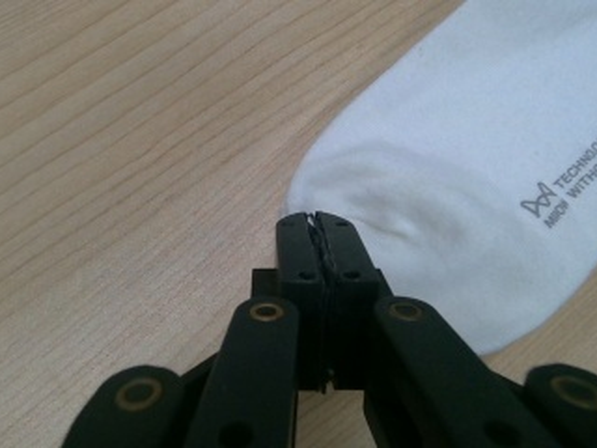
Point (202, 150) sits 13.3 centimeters from the camera.
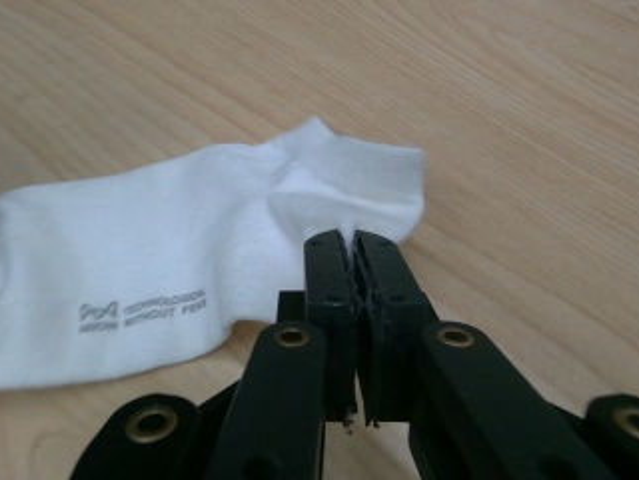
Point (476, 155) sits 16.4 centimeters from the camera.
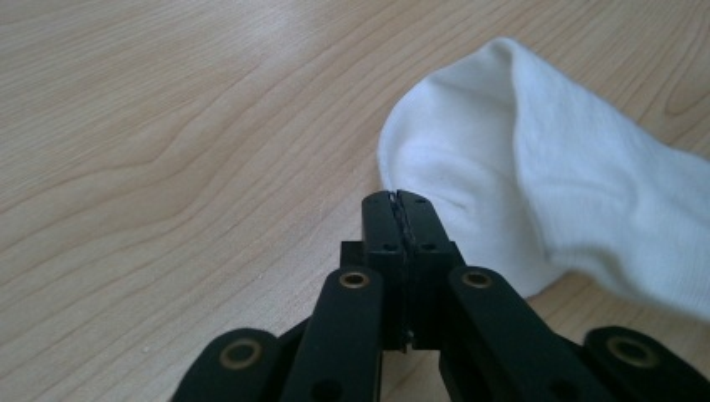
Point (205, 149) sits 13.3 centimeters from the camera.
